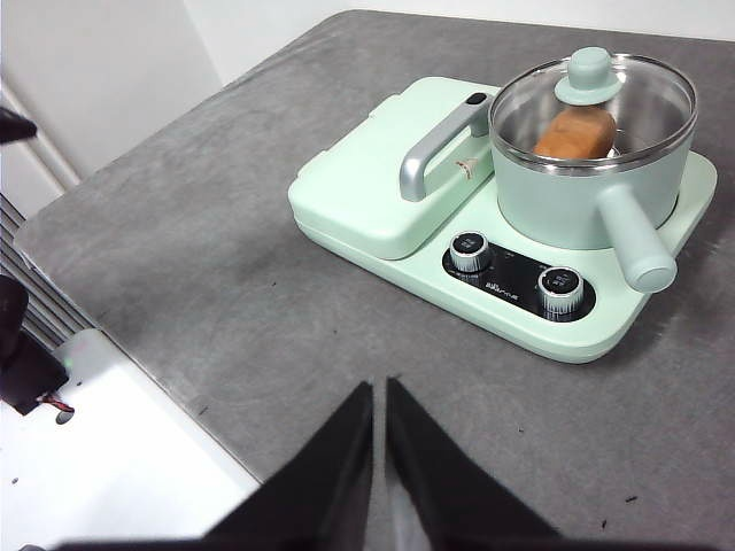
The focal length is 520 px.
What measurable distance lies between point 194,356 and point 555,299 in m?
0.359

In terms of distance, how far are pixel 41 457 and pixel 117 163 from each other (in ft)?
1.718

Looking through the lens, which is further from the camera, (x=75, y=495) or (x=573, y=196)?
(x=75, y=495)

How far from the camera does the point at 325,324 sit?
0.523 metres

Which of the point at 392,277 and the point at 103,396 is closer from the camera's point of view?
the point at 392,277

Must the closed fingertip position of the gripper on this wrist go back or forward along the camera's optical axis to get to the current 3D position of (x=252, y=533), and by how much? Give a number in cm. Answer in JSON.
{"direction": "back", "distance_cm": 5.6}

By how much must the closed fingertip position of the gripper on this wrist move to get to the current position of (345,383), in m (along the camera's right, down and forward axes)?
(-0.030, 0.070, 0.346)

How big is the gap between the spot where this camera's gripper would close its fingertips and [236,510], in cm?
5.4

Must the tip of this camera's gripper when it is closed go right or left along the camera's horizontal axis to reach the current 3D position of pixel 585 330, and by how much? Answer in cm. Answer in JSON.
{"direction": "right", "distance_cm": 15.4}

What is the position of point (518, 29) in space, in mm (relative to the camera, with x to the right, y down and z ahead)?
(231, -399, 848)

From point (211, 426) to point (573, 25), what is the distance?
775mm

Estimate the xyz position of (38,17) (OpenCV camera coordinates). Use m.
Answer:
(-0.804, -0.611, 1.226)

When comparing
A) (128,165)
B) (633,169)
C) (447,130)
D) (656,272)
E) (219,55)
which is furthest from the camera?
(219,55)

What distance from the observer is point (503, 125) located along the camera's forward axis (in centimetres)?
44.6

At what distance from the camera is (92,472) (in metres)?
0.471

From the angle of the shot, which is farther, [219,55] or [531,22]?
[219,55]

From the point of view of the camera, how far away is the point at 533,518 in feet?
0.227

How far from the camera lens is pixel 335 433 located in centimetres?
9.4

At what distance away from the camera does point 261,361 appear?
0.510 metres

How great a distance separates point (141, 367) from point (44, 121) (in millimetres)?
1101

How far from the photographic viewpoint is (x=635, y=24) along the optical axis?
0.752m

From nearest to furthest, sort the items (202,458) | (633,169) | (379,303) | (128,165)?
(633,169), (202,458), (379,303), (128,165)

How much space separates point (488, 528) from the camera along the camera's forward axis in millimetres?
68

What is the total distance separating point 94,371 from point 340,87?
0.567 m

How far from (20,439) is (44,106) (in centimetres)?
110.3

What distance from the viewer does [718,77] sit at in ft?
2.089

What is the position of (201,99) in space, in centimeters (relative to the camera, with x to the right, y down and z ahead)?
(-53.9, -53.9, 160.1)
